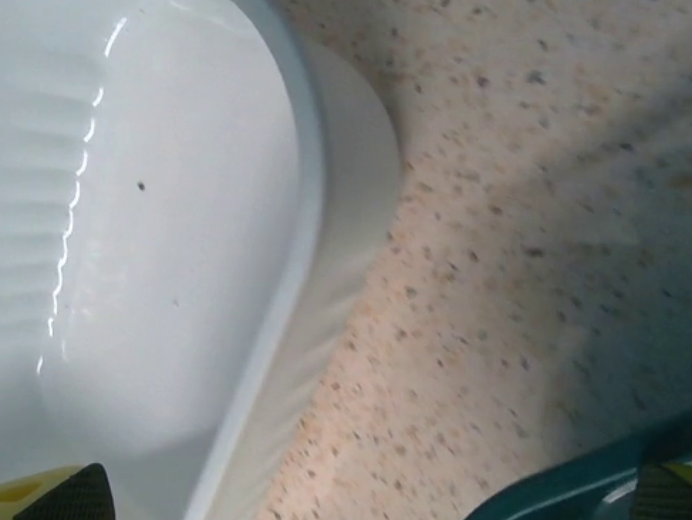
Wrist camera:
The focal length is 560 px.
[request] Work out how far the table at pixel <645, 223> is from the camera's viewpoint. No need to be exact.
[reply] 14 cm
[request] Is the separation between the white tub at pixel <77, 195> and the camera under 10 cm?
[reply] no
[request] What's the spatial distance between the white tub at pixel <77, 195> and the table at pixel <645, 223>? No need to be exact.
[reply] 23 cm
